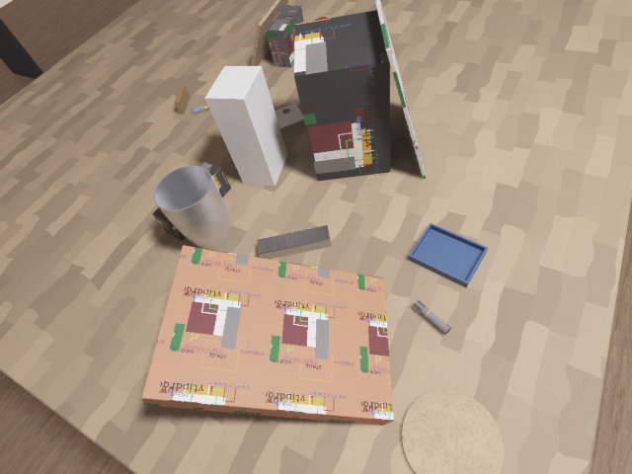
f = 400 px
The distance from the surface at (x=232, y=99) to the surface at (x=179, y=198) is 5.6 inches.
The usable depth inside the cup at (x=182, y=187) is 3.8 inches.
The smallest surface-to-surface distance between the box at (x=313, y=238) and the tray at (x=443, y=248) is 3.8 inches.
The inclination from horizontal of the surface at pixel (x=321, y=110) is 90 deg.
